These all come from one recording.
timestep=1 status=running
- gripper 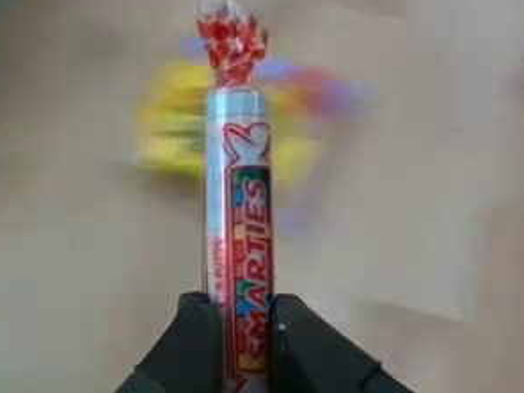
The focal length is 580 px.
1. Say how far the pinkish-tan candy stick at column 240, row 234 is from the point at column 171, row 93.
Just about 156 mm.
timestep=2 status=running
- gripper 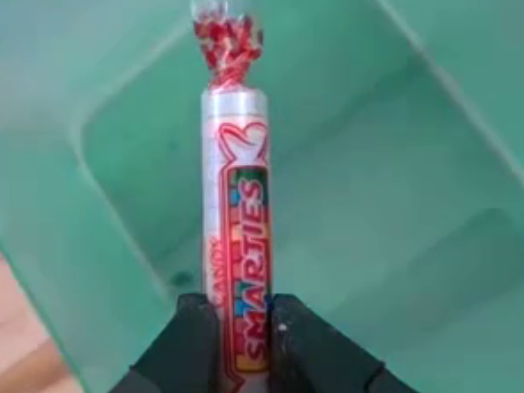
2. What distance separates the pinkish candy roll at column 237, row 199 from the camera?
Approximately 103 mm.
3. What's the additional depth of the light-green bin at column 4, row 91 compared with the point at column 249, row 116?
Just about 54 mm.
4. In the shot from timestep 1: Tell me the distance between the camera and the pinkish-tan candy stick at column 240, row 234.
It's about 104 mm away.
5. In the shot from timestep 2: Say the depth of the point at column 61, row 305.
The point at column 61, row 305 sits about 189 mm away.
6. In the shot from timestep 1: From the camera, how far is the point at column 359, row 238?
Roughly 233 mm from the viewpoint.
